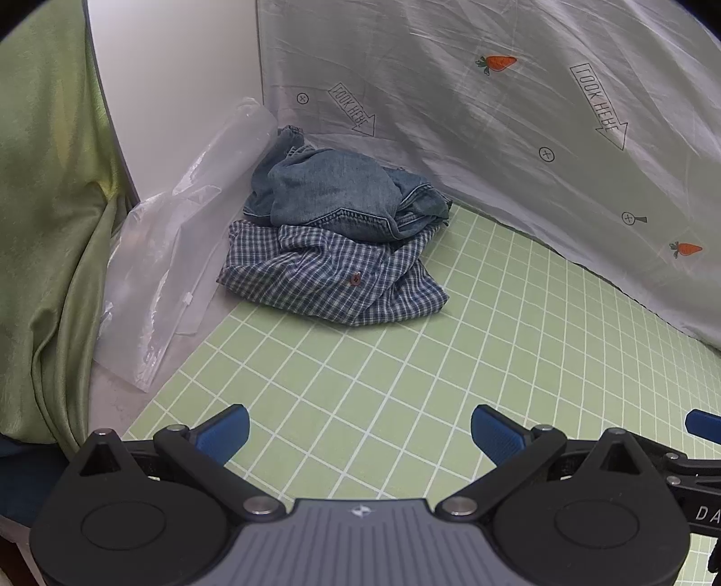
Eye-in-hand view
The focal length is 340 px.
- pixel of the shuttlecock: Not in frame
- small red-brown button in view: Yep
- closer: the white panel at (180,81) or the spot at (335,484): spot at (335,484)
